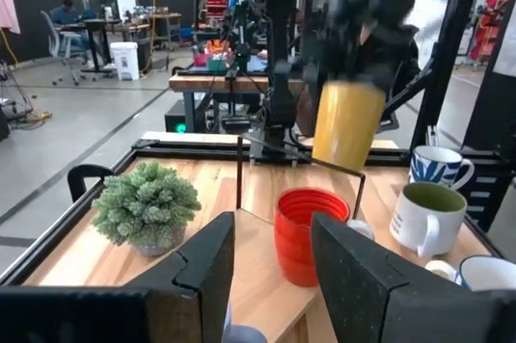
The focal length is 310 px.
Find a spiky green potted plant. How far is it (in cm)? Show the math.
Position in the image: (147, 203)
Edges: (127, 242), (166, 168)
Size in pixels = sqrt((166 - 127)^2 + (242 - 168)^2) = 84 px
Actual size: about 12.2 cm
Depth = focal length * actual size / size in pixels = 310 * 12.2 / 84 = 45.0 cm
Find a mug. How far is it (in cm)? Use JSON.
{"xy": [419, 221], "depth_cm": 47.8}
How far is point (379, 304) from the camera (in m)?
0.06
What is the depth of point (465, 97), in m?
3.19
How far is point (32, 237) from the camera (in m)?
1.92
